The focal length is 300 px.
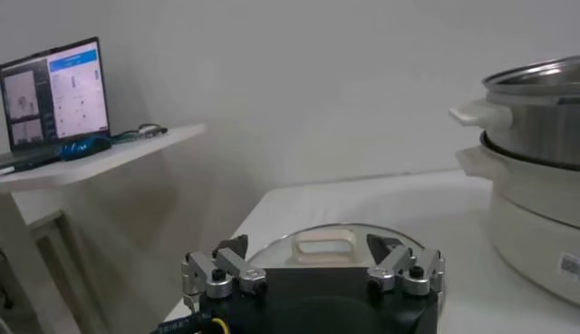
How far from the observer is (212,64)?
743mm

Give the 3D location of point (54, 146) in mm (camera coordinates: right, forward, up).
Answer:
(-555, 686, 54)

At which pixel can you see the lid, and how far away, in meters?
(330, 246), 0.403 meters

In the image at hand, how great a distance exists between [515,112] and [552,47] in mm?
434

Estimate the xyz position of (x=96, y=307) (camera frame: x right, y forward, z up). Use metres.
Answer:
(-0.754, 1.130, -0.526)

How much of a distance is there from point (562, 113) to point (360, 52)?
465mm

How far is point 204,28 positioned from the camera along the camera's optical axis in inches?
28.33

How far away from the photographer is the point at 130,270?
1.025m

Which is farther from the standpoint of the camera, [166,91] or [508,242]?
[166,91]

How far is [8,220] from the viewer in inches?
27.40

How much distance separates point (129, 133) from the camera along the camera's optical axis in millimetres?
649

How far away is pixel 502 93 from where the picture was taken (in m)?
0.306

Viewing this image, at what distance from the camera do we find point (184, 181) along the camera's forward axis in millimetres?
865

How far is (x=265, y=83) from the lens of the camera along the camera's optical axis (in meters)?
0.726

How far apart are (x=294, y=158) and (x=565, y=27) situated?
600mm

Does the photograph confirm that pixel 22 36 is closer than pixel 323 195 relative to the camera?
No

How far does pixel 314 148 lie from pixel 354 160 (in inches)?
4.13

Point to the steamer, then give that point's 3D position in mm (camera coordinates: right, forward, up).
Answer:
(536, 182), at (239, 290, -13)
